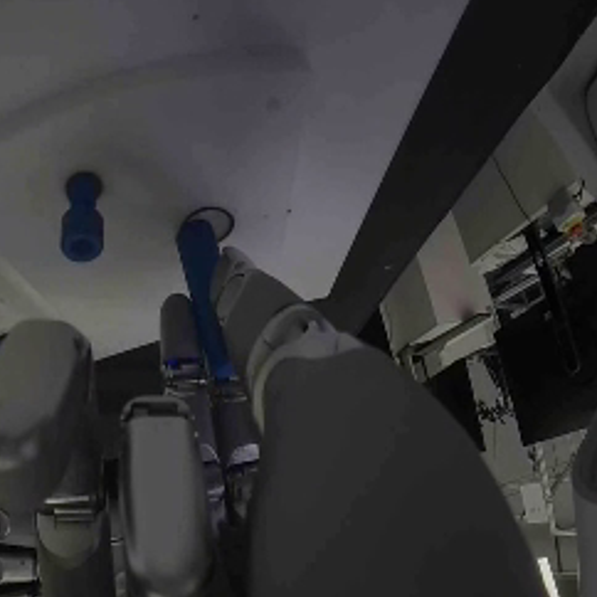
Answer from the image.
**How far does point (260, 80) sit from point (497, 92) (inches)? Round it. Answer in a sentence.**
I get 4 inches.

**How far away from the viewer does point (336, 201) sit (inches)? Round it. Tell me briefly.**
Roughly 6 inches from the viewpoint.

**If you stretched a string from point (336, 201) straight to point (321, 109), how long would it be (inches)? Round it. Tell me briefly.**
Around 2 inches.

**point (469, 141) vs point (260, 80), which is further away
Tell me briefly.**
Probably point (469, 141).

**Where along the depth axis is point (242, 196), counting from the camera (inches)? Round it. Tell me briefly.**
Close to 5 inches.

